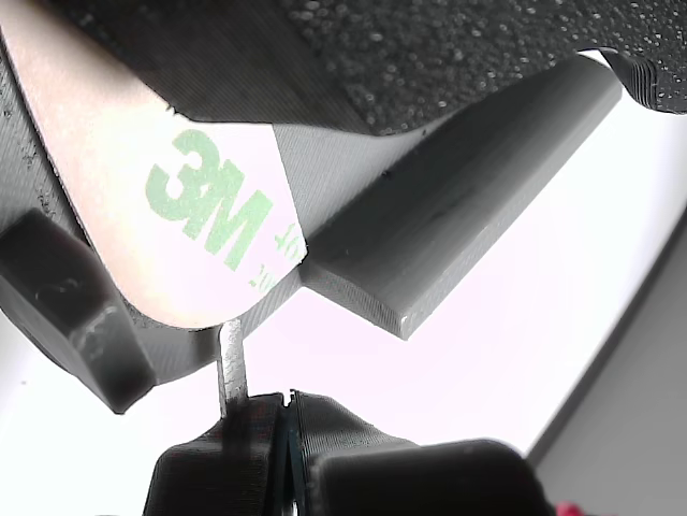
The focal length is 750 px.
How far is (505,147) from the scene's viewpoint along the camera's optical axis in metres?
0.138

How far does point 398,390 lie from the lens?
309 millimetres

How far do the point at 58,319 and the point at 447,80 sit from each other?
42 millimetres

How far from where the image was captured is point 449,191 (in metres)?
0.130

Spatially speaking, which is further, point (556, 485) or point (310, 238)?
point (556, 485)

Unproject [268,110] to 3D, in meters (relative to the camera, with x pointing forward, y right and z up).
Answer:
(0.068, -0.008, 0.015)

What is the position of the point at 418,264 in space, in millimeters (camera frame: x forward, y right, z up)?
(119, 10, 2)

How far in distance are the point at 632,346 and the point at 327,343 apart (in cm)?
54.9

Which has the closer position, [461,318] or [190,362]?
[190,362]

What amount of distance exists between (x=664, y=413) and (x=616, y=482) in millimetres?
84

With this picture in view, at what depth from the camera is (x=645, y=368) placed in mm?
693

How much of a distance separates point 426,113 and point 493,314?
30.3cm

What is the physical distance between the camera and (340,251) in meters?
0.122

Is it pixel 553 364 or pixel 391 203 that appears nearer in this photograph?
pixel 391 203

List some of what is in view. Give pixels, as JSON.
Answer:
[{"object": "film", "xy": [188, 205]}]

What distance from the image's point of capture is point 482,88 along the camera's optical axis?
6.7 cm

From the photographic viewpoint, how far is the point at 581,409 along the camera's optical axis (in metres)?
0.687

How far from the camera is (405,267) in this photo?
119mm
